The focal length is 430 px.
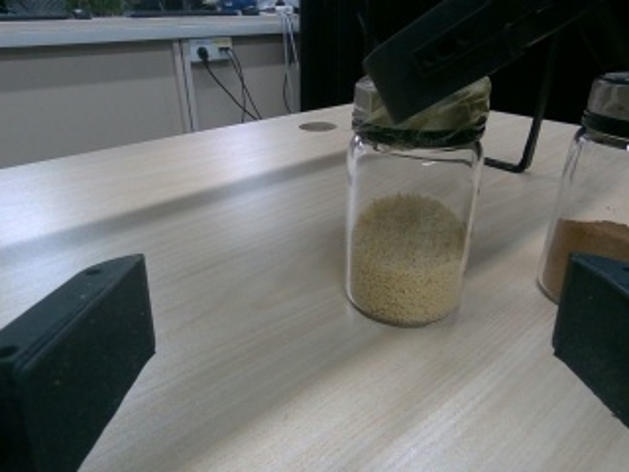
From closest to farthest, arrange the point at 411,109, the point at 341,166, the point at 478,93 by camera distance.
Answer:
the point at 411,109
the point at 478,93
the point at 341,166

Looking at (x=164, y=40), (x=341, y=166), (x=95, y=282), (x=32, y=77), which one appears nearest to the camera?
(x=95, y=282)

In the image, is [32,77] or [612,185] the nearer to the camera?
[612,185]

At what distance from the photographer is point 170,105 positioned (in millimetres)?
1600

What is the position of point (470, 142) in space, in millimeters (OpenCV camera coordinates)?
(62, -37, 168)

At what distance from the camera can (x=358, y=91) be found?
6.78 inches

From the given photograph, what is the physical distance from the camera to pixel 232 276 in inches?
9.63

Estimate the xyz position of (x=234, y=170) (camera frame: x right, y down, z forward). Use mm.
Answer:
(-76, -63, 408)

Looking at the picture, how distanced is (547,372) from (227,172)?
310 millimetres

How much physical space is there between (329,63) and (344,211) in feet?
4.243

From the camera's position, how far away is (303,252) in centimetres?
26.7

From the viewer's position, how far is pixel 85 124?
4.787 ft

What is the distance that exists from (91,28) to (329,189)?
1.390 meters

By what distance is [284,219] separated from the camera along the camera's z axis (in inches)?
12.20

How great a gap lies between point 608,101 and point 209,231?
9.23 inches

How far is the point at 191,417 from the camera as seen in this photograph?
15.9cm

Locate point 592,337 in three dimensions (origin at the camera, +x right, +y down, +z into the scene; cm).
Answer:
(4.9, 1.8, 7.4)

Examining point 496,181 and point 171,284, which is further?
point 496,181

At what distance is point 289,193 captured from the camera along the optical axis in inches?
13.88

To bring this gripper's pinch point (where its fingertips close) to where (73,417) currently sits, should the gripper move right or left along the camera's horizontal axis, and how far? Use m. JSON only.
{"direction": "left", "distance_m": 0.044}

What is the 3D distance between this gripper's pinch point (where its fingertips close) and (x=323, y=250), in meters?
0.155

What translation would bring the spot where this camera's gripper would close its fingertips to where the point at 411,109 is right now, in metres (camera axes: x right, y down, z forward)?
(0.017, -0.043, 0.005)

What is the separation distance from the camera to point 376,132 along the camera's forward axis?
0.169m

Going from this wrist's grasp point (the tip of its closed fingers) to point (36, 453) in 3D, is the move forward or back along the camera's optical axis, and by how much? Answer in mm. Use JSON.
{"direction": "back", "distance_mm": 61}

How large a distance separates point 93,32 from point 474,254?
4.864ft

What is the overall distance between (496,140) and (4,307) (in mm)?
478

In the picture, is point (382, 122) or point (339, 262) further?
point (339, 262)
